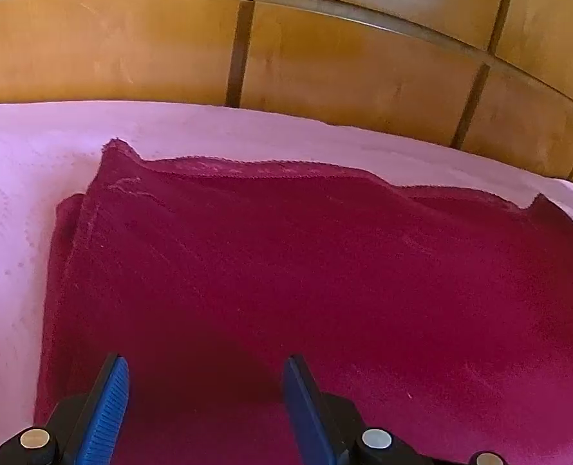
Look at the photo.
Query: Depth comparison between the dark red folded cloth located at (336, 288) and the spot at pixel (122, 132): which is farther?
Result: The spot at pixel (122, 132)
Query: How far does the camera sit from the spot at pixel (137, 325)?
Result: 0.159 metres
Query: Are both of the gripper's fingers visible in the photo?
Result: Yes, both fingers can be seen at the bottom of the photo.
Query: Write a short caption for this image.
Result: A robot gripper reaches over a folded dark red cloth on a pale surface, with brownish-yellow tiles behind.
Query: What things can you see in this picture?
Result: There is a dark red folded cloth, a pale pinkish surface under it, brownish-yellow tiles with dark grout lines, and two blue and black gripper fingers.
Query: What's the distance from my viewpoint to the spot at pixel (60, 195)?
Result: 0.262 metres
